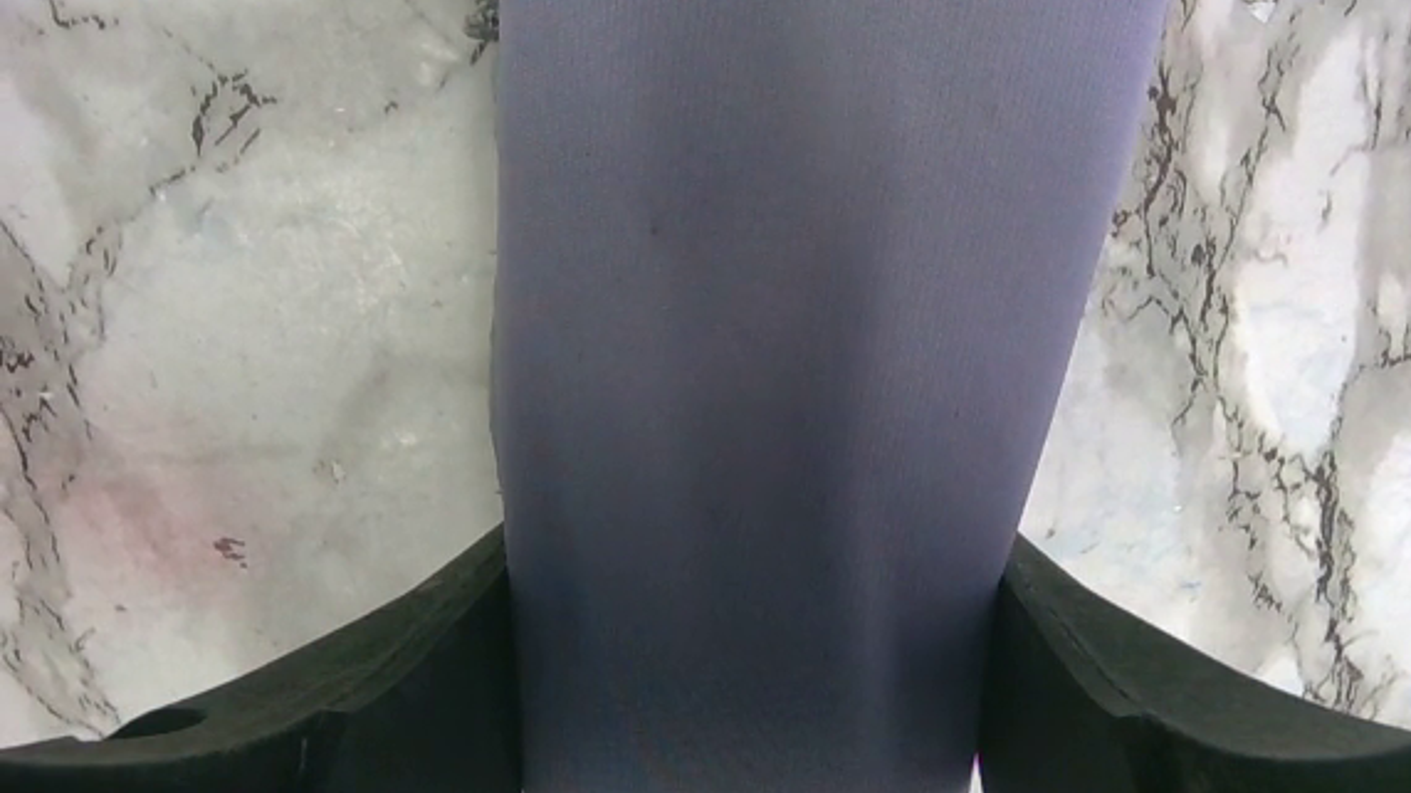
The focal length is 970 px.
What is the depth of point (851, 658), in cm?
11.0
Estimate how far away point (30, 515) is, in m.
0.148
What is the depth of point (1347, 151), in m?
0.160
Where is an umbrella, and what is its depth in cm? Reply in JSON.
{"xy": [791, 305], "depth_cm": 9.3}
